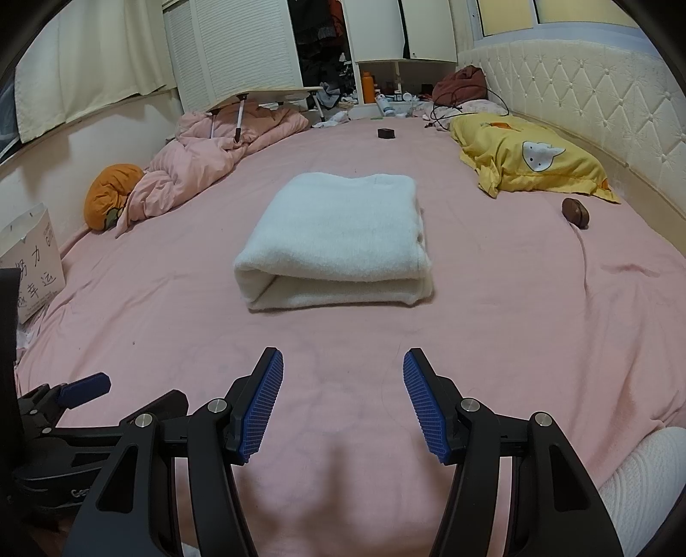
In this photo, of the spot at 281,176 and the spot at 314,149, the one closer to the camera is the spot at 281,176.
Along the camera's viewing axis, the spot at 467,366 is 20.8 centimeters out.
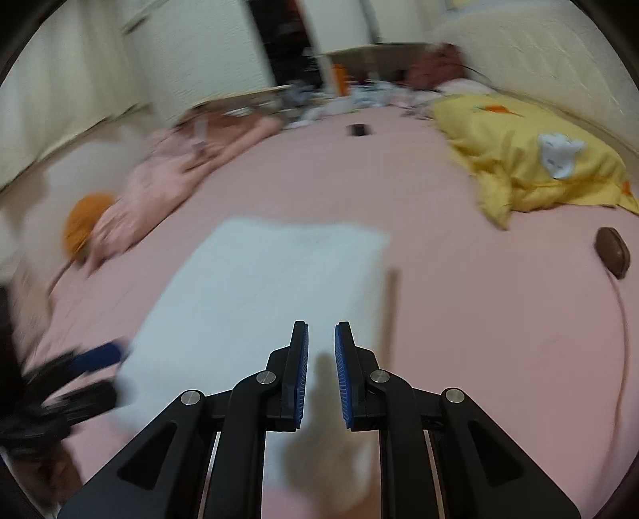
In this photo, of the white fleecy folded garment @ 272,288 and the small dark block @ 358,130, the one closer to the camera is the white fleecy folded garment.
Along the camera's viewing axis, the spot at 164,329 is 19.2 centimeters out.
